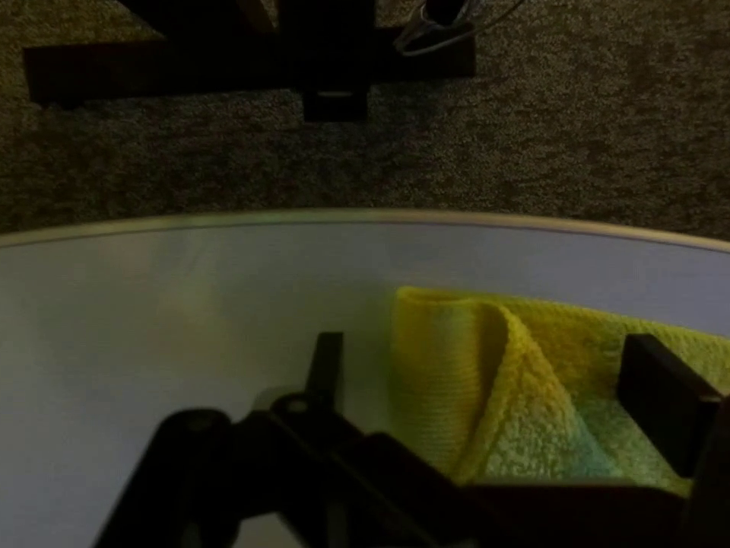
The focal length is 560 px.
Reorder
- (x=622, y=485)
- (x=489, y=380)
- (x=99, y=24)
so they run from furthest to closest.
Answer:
(x=99, y=24)
(x=489, y=380)
(x=622, y=485)

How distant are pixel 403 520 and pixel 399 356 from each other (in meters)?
0.078

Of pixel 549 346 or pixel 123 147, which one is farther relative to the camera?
pixel 123 147

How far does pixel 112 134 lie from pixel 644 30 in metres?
0.805

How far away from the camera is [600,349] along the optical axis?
162 millimetres

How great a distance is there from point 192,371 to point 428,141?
2.370 ft

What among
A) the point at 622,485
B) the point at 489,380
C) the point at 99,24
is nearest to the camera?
the point at 622,485

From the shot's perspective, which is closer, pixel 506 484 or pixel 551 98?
pixel 506 484

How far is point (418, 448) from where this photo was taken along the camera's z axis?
0.495ft

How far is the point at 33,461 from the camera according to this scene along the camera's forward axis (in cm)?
17.0

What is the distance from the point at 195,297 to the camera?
6.37 inches

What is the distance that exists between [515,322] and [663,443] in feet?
0.151

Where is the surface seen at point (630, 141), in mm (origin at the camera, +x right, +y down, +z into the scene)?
(413, -205, 856)

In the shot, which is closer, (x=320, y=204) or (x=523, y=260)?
(x=523, y=260)

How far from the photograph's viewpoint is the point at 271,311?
0.163 metres

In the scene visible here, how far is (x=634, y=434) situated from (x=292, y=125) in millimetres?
734

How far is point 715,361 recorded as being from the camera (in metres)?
0.165

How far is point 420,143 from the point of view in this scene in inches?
32.90

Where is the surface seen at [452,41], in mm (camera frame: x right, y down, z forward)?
(117, -310, 743)

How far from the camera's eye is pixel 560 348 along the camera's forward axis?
0.161 m

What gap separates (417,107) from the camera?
826 millimetres

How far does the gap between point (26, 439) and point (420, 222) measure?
13.3cm

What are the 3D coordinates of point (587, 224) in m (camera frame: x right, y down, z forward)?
(0.066, -0.015, 0.164)
